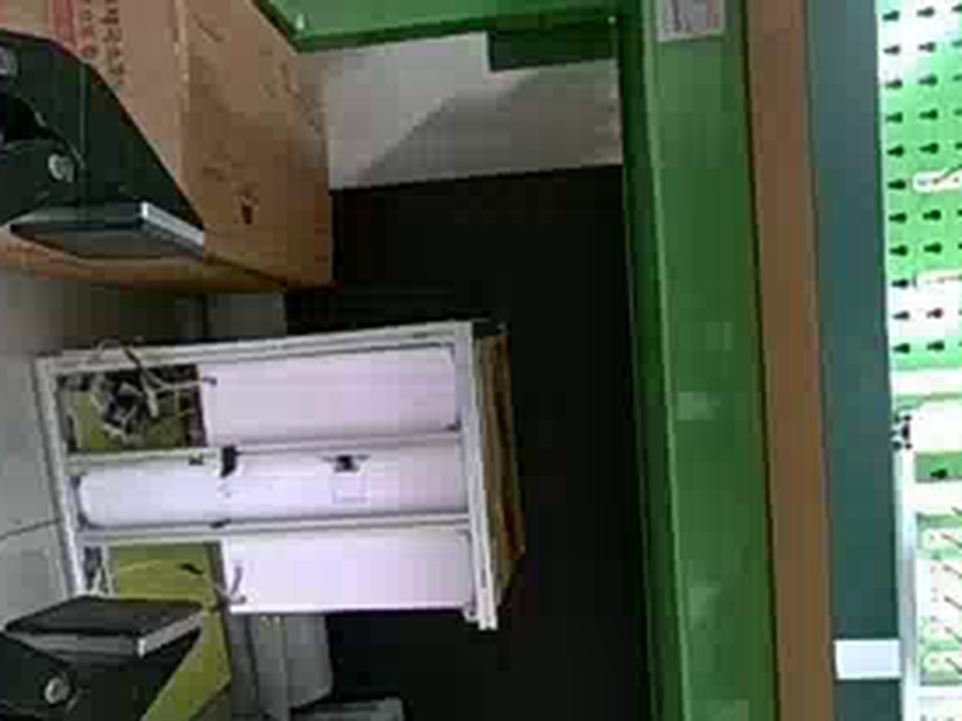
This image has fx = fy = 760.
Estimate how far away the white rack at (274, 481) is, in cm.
92.9
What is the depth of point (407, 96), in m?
1.330
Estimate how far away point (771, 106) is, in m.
0.412
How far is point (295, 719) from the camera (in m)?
1.259
